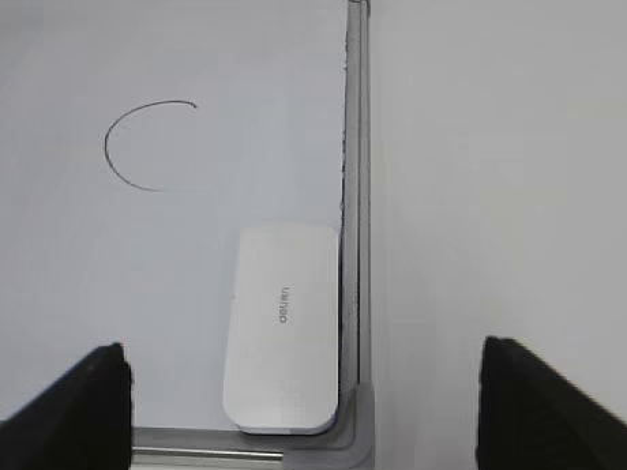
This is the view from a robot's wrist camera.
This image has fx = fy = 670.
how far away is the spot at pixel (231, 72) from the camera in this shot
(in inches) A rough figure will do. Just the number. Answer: 21
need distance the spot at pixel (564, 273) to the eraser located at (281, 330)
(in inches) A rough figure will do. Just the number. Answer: 7
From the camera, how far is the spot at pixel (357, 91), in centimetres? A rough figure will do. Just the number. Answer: 53
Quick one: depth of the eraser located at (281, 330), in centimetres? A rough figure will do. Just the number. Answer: 37
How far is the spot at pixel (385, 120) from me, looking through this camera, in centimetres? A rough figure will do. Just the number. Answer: 51
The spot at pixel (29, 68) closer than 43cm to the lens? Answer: No.
